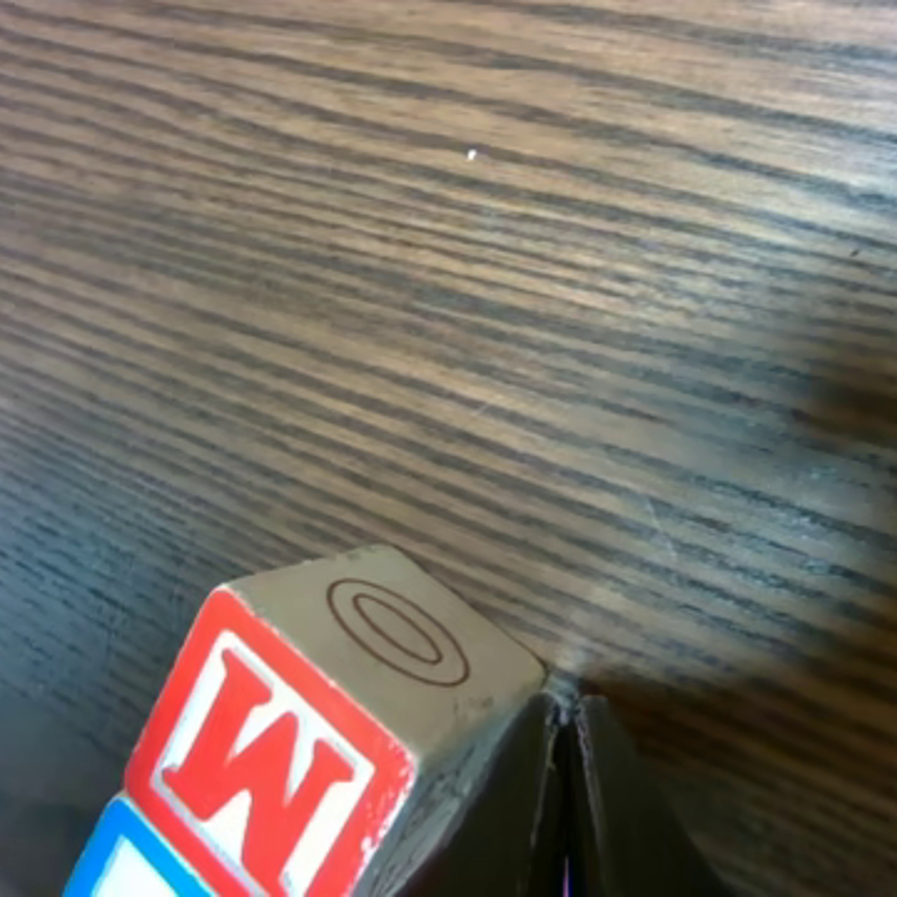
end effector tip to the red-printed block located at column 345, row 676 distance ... 2.8 centimeters.
